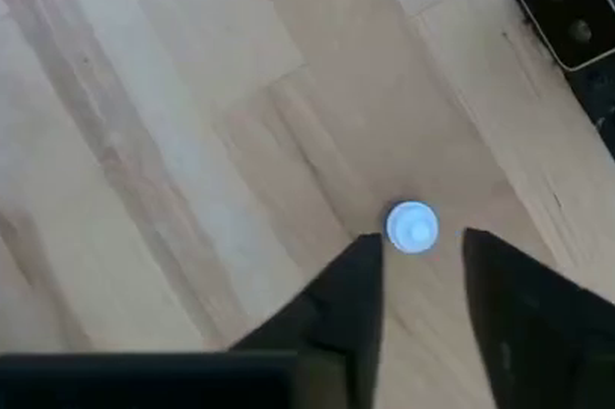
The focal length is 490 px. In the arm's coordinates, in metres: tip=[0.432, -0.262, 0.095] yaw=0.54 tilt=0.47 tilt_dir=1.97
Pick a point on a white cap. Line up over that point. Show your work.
White cap: at (411, 219)
Going straight down, the gripper lands at: (394, 234)
Offset right in the image ~ 0.006 m
Offset up in the image ~ 0.004 m
Image right, in the arm's axes = (cos(yaw), sin(yaw)) = (cos(0.54), sin(0.54)) = (0.858, 0.514)
Image up, in the arm's axes = (-sin(yaw), cos(yaw)) = (-0.514, 0.858)
Move = offset right * image right + offset up * image up = 0.006 * (0.858, 0.514) + 0.004 * (-0.514, 0.858) = (0.003, 0.007) m
New position = tip + move = (0.432, -0.262) + (0.003, 0.007) = (0.435, -0.255) m
Distance to move = sqrt(0.003**2 + 0.007**2) = 0.008 m
Lined up already (within 0.02 m)? 0.008 < 0.02, so yes
